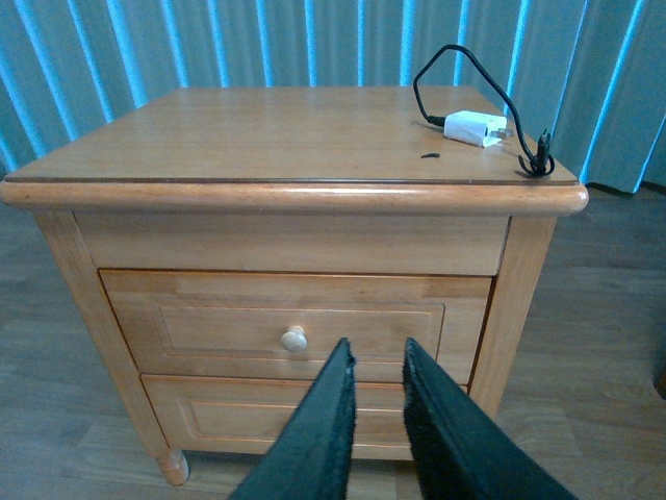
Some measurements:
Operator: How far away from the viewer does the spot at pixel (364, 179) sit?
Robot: I'd estimate 32.4 cm.
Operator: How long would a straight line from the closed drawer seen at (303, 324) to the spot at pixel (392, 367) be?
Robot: Roughly 11.0 cm in a straight line.
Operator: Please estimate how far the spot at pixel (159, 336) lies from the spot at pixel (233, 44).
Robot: It's about 105.2 cm.
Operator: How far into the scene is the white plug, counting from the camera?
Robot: About 38.4 cm.
